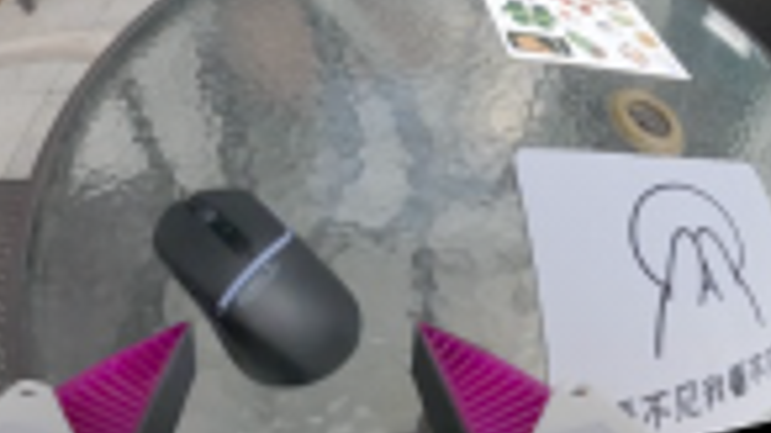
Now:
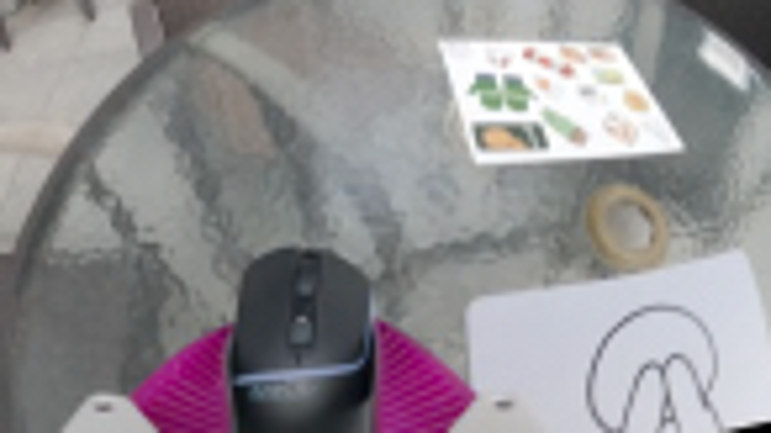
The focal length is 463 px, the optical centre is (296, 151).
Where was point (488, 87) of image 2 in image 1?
[518, 9]
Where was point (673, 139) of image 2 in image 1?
[679, 70]
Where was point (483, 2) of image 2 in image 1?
out of view
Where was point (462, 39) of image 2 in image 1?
out of view
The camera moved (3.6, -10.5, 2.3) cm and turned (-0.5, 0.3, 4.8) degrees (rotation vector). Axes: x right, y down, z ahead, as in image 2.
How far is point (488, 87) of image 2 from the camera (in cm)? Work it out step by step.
In image 1: (518, 9)
Lens distortion: too large to triangulate
Depth by eye ≈ 38.2 cm
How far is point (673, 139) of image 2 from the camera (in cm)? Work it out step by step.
In image 1: (679, 70)
Lens distortion: too large to triangulate
Depth by eye ≈ 31.4 cm
